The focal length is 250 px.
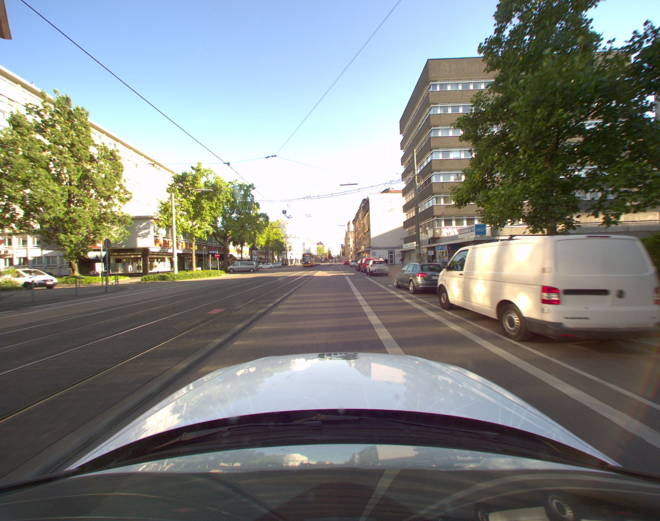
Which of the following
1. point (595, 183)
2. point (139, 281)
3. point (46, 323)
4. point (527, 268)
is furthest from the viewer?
point (139, 281)

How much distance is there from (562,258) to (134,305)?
485 inches

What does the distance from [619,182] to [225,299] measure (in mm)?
14167

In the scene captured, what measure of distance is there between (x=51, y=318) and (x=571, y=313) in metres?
12.2

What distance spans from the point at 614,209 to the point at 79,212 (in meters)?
40.8

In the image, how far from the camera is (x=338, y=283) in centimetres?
1697

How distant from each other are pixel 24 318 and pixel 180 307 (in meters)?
4.88

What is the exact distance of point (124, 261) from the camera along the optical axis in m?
42.0

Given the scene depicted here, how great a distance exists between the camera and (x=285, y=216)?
21.1 meters

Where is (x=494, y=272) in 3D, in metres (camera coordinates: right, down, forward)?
(3.34, 0.28, 5.17)

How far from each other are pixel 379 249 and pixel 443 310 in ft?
155

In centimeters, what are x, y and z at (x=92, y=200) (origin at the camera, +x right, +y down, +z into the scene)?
(-2676, -638, 2725)

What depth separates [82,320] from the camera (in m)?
6.61

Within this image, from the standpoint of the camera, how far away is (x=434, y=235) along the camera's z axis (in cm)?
3272

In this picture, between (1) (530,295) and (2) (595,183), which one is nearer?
(1) (530,295)

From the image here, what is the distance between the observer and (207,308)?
7.81 m

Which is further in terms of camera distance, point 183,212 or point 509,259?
point 183,212

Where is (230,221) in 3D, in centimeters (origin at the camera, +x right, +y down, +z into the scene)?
(-1750, -624, 4131)

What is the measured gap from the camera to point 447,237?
99.3ft

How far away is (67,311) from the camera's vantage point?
883 cm

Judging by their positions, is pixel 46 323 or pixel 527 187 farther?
pixel 527 187

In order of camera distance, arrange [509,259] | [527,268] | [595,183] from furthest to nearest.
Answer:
[595,183] → [509,259] → [527,268]

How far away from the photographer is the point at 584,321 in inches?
151
